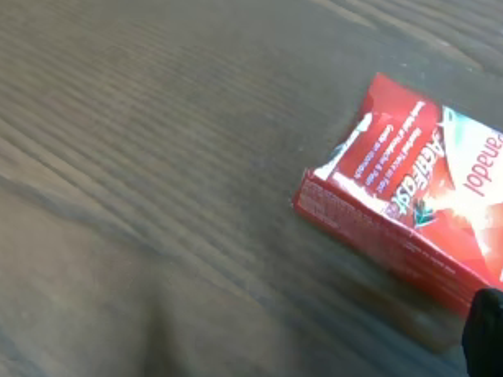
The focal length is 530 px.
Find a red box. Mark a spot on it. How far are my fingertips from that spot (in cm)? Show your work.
Where the fingertips would meet: at (194, 319), depth: about 9.5 cm
Red box: at (428, 194), depth: about 20.2 cm
Forward = object depth - fingertip depth = 20.2 - 9.5 = 10.7 cm
Right of the fingertips: about 8.8 cm
Down from the fingertips: about -1.0 cm
Total distance = sqrt(forward^2 + right^2 + down^2) = sqrt(10.7^2 + 8.8^2 + (-1.0)^2) = 13.9 cm
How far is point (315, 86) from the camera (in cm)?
28.1
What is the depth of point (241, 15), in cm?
31.5
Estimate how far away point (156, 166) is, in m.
0.250
